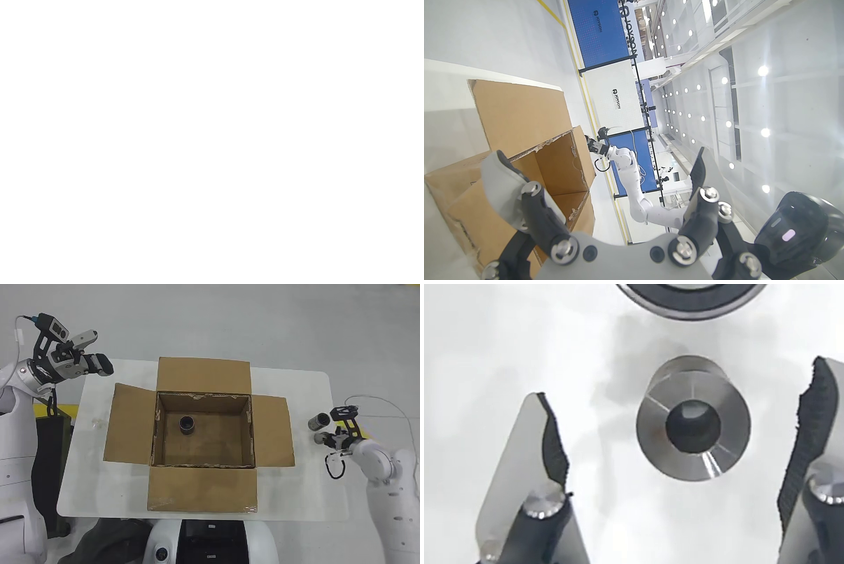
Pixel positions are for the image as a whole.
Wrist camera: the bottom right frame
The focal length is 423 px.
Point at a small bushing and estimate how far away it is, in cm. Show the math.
Position in the image: (696, 428)
Opposite edges: (653, 377), (730, 468)
Apparent size = √((730 - 653)² + (468 - 377)²) = 119 px
Physical size ≈ 3.9 cm
Distance = focal length × physical size / apparent size = 423 × 3.9 / 119 = 13.9 cm
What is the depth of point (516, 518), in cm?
8.5
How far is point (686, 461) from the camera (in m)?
0.14
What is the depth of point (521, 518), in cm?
8.5
